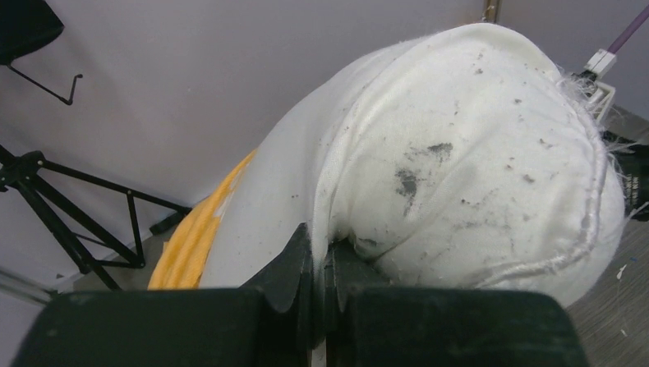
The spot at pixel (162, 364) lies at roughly 0.03m from the camera.
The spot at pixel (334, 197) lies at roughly 0.12m from the camera.
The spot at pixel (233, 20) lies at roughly 0.60m from the camera.
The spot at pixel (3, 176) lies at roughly 0.50m from the camera.
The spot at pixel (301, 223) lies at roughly 0.13m from the camera.
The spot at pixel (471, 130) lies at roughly 0.12m from the camera.
